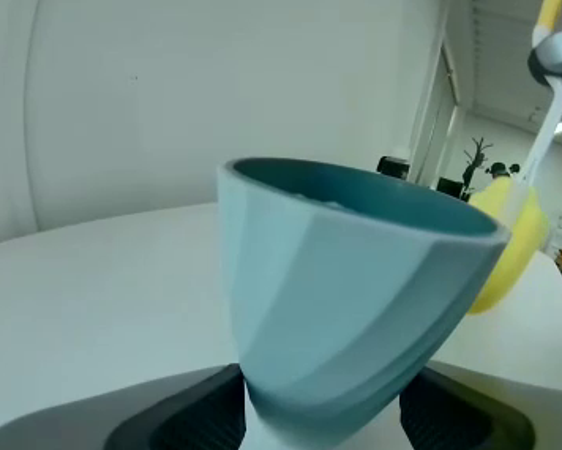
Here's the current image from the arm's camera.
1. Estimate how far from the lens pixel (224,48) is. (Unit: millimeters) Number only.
395
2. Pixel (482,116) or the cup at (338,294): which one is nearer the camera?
cup at (338,294)
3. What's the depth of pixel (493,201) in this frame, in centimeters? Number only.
11.1
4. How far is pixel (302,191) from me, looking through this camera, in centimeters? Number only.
10.2
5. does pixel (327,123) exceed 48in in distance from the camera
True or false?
false
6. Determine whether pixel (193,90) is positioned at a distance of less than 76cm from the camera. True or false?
true
